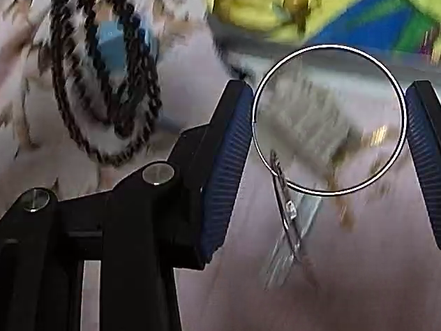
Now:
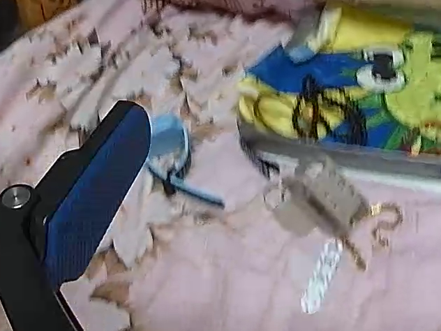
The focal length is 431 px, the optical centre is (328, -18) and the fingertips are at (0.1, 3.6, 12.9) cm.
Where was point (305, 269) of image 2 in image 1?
[269, 227]
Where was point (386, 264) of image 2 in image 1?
[385, 218]
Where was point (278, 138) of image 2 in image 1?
[257, 37]
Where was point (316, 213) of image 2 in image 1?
[287, 145]
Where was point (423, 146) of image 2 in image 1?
out of view
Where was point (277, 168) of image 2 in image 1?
[252, 78]
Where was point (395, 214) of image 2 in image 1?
[400, 145]
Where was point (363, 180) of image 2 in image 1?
[367, 95]
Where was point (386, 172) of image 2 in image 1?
[398, 84]
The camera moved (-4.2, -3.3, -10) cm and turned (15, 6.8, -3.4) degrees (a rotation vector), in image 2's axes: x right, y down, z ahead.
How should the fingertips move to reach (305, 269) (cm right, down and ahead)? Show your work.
Match in image 1: (269, 227)
Lens distortion: too large to triangulate
Estimated depth ≈ 25.0 cm
Right of the camera ≈ -1.6 cm
Down from the camera ≈ 19.9 cm
From the fingertips = (right, down, depth) − fingertips = (-1.6, 19.9, 25.0) − (0.1, 3.6, 12.9) = (-1.7, 16.3, 12.1) cm
Between the fingers? no
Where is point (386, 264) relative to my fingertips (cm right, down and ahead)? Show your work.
Match in image 1: (385, 218)
Lens distortion: too large to triangulate
Estimated depth ≈ 25.0 cm
Right of the camera ≈ 4.1 cm
Down from the camera ≈ 19.5 cm
From the fingertips = (right, down, depth) − fingertips = (4.1, 19.5, 25.0) − (0.1, 3.6, 12.9) = (4.0, 15.9, 12.1) cm
Between the fingers? no
